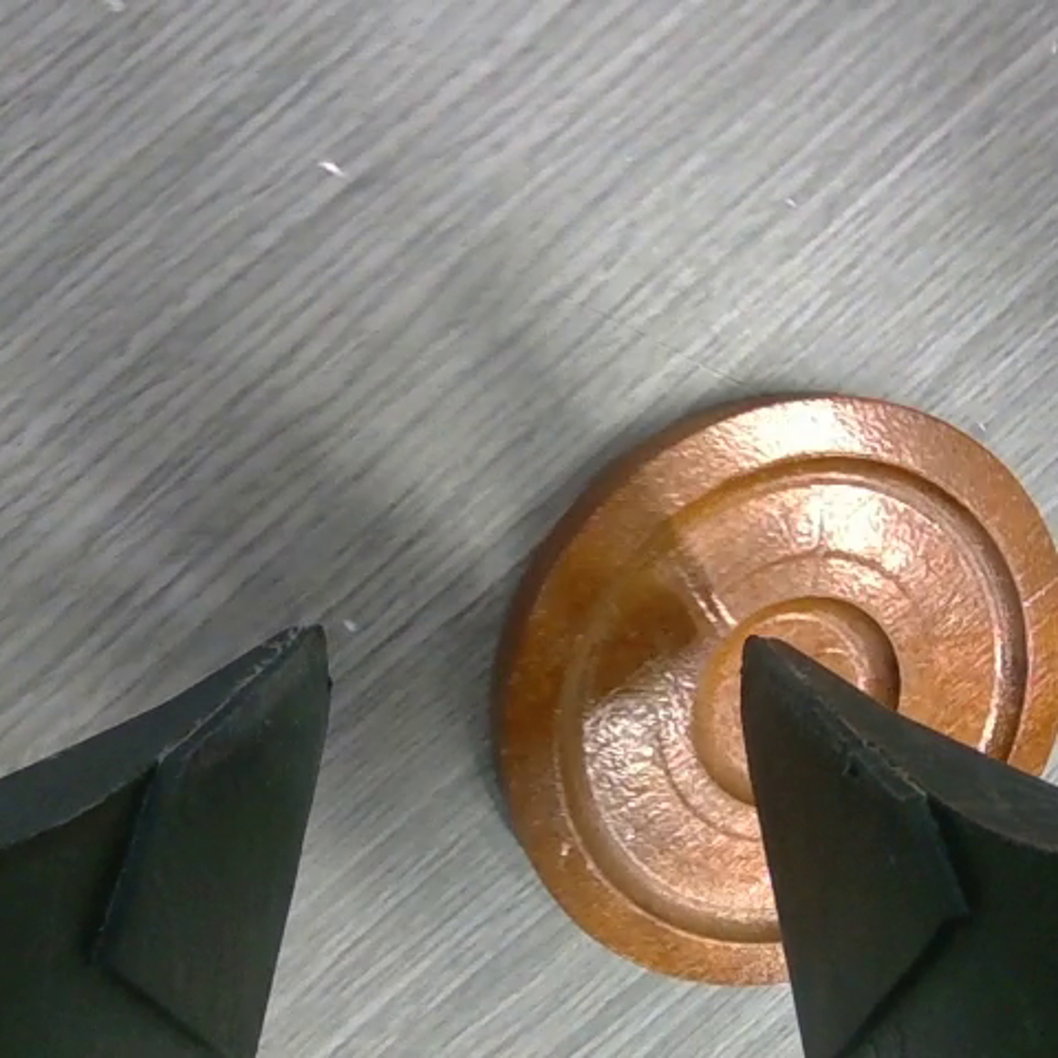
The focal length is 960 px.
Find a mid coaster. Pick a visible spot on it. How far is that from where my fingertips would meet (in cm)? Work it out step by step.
Where the fingertips would meet: at (530, 649), depth ≈ 14.9 cm
Mid coaster: at (816, 523), depth ≈ 16.1 cm
Ahead = object depth − fingertip depth = 16.1 − 14.9 = 1.2 cm
Right of the fingertips ≈ 4.8 cm
Down from the fingertips ≈ -2.0 cm
Straight-line distance = √(ahead² + right² + down²) = √(1.2² + 4.8² + (-2.0)²) = 5.3 cm
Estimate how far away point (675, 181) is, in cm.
15.0
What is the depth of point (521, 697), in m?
0.154
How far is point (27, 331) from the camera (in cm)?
13.3
